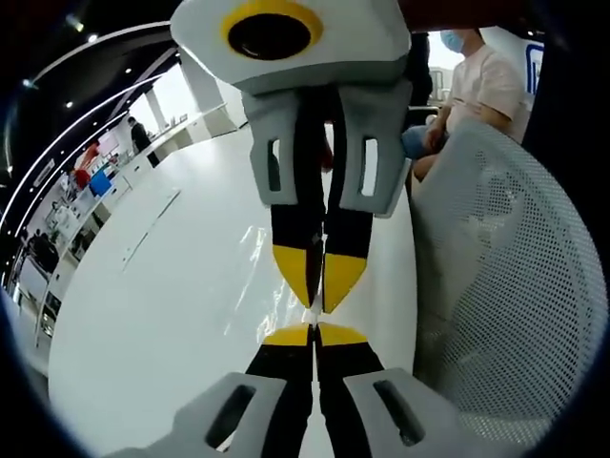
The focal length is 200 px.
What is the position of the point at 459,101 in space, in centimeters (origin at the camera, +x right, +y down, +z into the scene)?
(60.6, -51.7, 51.7)

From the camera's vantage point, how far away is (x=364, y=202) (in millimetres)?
87

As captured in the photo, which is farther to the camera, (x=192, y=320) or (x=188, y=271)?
(x=188, y=271)

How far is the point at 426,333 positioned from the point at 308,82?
0.758 feet

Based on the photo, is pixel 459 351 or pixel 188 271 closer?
pixel 459 351

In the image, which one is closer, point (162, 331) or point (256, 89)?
point (256, 89)

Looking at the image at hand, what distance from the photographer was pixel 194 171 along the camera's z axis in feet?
1.908

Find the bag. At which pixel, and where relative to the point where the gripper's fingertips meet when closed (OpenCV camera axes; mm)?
[255, 249], offset (-75, -22, 157)

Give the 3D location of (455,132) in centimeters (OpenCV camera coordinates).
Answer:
(19.6, -13.1, 19.6)

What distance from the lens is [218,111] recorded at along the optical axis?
132.52 inches

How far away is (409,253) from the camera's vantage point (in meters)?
0.225

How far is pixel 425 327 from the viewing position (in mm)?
169

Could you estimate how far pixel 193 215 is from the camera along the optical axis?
1.266 feet

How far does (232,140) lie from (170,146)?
2.907 metres

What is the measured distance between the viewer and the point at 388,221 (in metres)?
0.266

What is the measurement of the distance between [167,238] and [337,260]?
0.410 m

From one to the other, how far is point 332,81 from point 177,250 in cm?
37.5

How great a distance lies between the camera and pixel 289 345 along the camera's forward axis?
0.082 meters
